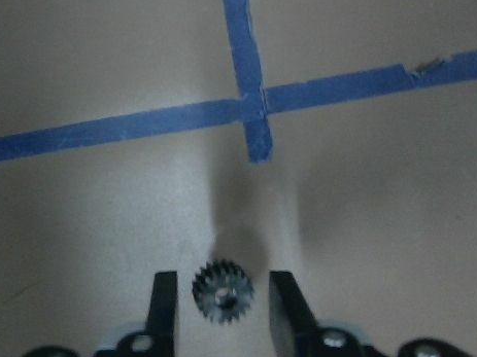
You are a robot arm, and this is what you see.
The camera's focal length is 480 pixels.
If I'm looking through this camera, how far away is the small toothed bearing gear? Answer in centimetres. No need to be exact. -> approximately 19 centimetres
